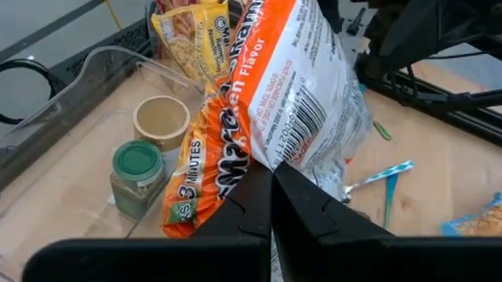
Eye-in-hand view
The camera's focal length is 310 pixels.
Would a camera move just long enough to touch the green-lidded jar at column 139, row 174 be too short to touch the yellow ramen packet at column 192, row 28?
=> yes
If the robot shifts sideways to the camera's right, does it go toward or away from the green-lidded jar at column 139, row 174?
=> away from
